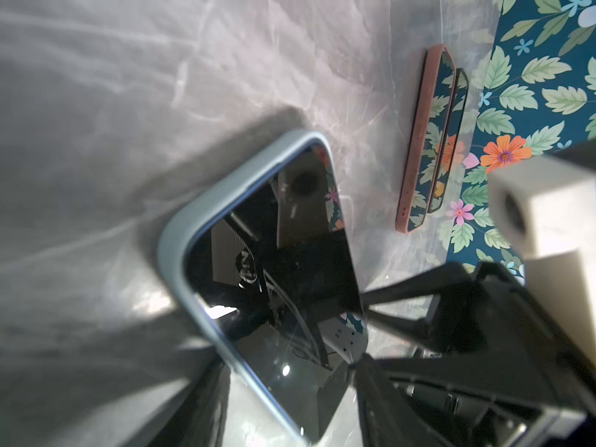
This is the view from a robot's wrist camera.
- depth at the dark phone at (280, 270): 0.091m
- depth at the pink-cased phone at (416, 147): 0.217m
- range the pink-cased phone at (416, 147) to the dark phone at (280, 270): 0.184m
- camera range to the wall at (570, 96): 0.501m
- closer one (pixel (254, 389), pixel (75, 422)): Pixel (75, 422)
- pixel (208, 171) depth (from camera): 0.075m
- closer one (pixel (520, 296), pixel (524, 202)): Pixel (524, 202)
- distance camera to pixel (510, 88): 0.551m
